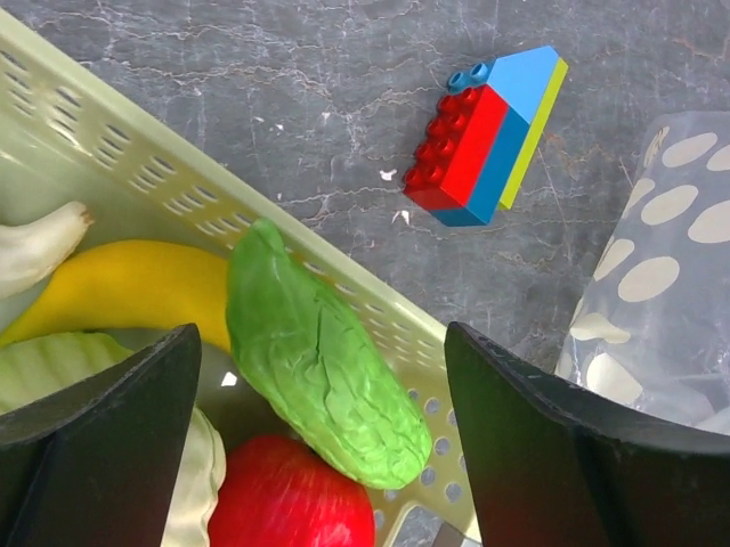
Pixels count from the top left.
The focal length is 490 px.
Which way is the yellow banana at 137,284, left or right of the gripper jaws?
Looks like left.
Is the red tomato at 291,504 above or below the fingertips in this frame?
In the frame, the red tomato at 291,504 is below the fingertips.
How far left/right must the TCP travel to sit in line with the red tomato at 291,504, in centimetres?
Roughly 1.1 centimetres to the left.
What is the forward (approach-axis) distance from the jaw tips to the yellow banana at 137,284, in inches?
About 1.2 inches, forward only.
